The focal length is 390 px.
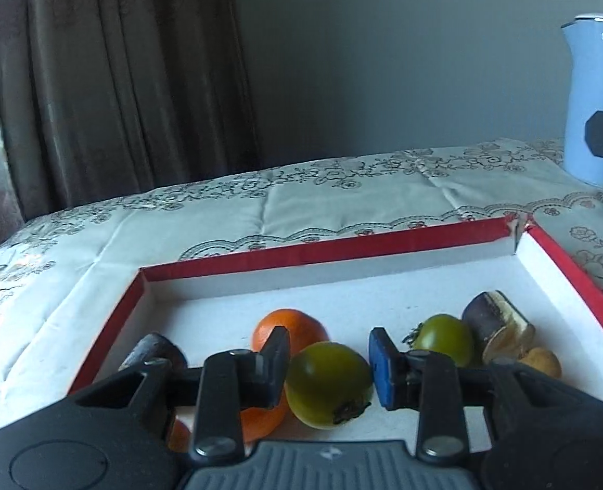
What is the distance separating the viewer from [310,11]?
40.32 inches

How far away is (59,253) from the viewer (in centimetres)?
44.2

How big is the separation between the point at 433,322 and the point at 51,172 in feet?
2.518

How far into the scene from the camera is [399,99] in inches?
41.67

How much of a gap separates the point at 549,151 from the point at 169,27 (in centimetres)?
102.3

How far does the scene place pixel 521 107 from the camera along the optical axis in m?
0.917

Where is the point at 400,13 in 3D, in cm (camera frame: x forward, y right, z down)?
(93.1, 27.0, -65.7)

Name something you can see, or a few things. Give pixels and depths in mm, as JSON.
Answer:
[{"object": "red tray", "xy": [597, 306], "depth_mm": 183}, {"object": "green fruit", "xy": [328, 384], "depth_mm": 120}]

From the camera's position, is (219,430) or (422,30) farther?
(422,30)

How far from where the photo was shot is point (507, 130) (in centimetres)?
96.9

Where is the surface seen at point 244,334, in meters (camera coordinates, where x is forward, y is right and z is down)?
(0.261, -0.040, 0.062)

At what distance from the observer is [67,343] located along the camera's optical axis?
27.5 centimetres

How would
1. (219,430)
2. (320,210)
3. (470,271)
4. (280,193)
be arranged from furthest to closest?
(280,193) → (320,210) → (470,271) → (219,430)

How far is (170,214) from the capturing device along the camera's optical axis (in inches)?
19.19

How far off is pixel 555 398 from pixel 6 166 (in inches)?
32.22

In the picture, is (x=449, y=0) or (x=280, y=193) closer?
(x=280, y=193)

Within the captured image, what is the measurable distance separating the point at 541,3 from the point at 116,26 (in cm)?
107.7

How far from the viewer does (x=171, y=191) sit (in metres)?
0.585
